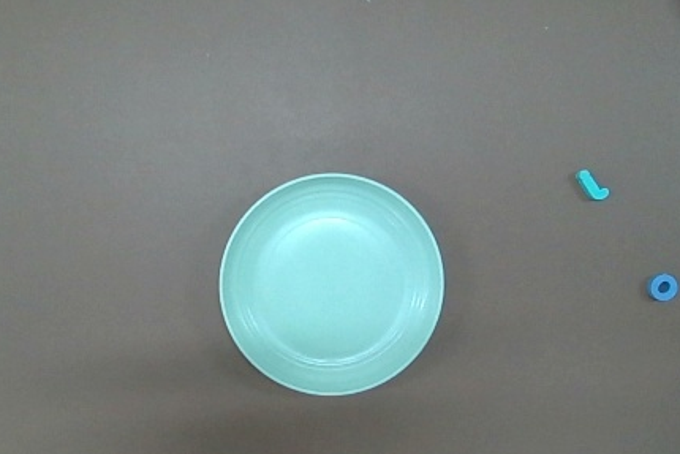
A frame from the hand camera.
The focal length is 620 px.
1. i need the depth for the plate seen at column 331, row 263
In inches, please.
22.0
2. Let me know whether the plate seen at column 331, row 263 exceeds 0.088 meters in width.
Yep.
